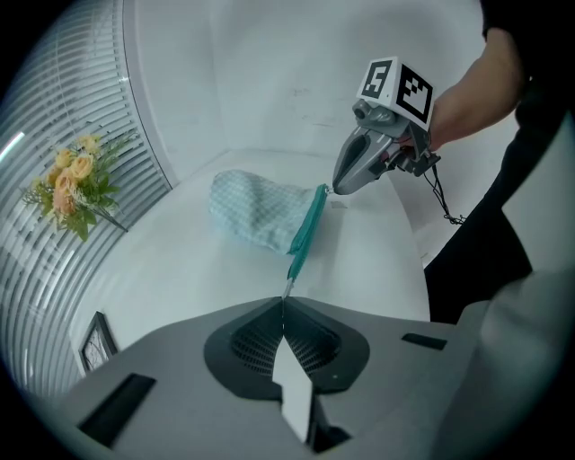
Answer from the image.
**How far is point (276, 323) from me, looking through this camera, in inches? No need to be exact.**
4 inches.

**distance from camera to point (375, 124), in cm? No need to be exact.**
14 centimetres.

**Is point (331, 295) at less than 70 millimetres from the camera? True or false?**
False.

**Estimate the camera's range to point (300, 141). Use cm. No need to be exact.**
42 centimetres.

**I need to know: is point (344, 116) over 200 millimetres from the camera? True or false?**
True.

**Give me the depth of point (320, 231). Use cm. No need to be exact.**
22 centimetres.

